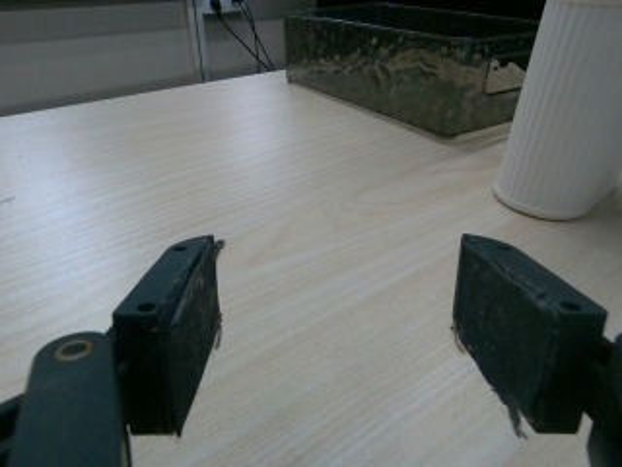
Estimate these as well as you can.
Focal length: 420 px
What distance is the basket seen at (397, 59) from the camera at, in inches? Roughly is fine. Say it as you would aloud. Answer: Fourteen inches.
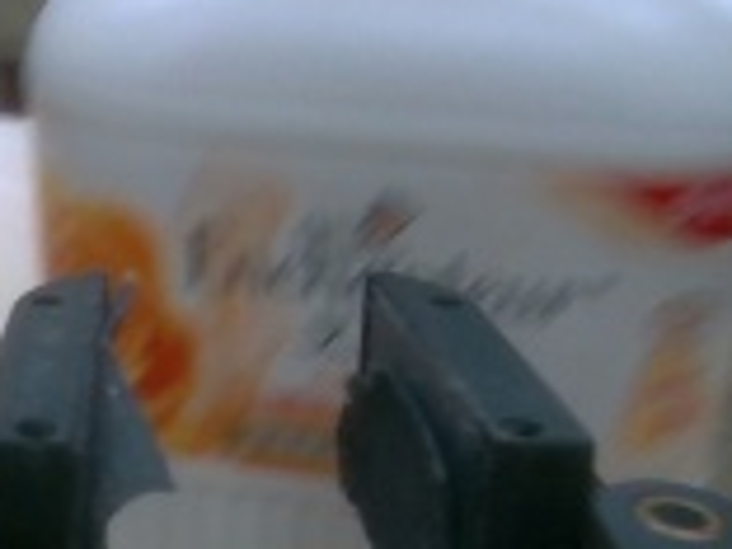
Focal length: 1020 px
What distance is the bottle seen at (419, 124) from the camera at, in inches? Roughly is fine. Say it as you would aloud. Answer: Four inches.
